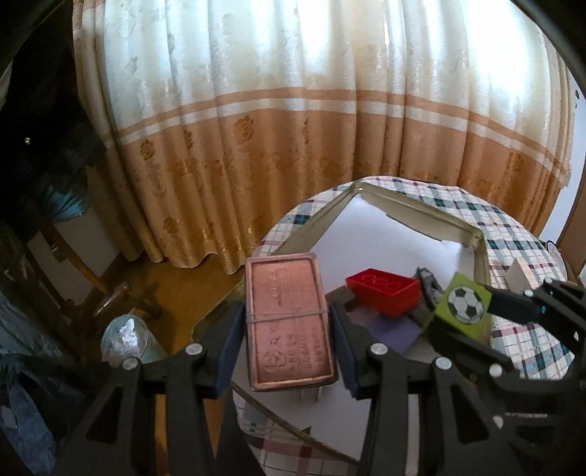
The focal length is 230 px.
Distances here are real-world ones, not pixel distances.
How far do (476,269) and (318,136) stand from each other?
20.82 inches

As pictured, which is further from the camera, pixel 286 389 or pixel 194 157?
pixel 194 157

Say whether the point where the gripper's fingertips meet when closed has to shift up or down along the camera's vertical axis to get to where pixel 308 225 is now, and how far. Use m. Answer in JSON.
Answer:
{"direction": "up", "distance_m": 0.060}

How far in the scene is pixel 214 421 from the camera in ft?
1.810

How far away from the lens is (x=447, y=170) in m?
0.474

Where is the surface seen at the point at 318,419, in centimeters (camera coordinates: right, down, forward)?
(2.2, 11.6, 12.1)

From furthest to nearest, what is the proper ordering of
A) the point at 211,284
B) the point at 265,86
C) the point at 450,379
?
the point at 211,284 → the point at 265,86 → the point at 450,379

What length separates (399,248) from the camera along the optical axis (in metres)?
0.250

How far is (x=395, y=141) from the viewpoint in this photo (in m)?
0.495

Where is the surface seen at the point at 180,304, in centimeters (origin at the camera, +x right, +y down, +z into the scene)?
(-47.5, 23.8, 89.8)

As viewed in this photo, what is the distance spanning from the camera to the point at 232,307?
108 millimetres

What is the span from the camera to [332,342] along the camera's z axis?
0.100 metres

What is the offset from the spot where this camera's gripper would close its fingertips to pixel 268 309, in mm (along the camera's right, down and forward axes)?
(-9, -5, -22)

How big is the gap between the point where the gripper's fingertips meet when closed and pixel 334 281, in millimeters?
99

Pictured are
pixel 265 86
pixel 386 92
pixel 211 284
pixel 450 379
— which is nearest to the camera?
pixel 450 379

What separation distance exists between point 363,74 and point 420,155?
0.859 ft

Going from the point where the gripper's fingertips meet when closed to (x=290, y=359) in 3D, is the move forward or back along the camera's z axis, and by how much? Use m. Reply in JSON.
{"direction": "back", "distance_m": 0.036}

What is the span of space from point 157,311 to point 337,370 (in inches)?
38.76

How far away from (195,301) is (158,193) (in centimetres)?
48.4

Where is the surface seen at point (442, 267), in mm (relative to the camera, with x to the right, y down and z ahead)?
(189, 20, 223)

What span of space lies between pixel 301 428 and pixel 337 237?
20.3cm

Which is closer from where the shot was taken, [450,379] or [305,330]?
[450,379]

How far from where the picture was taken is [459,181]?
0.514 meters

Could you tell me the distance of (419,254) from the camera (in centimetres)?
24.2

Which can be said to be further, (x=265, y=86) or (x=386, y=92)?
(x=265, y=86)

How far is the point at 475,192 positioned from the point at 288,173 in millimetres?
648

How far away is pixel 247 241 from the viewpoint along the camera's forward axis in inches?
32.92
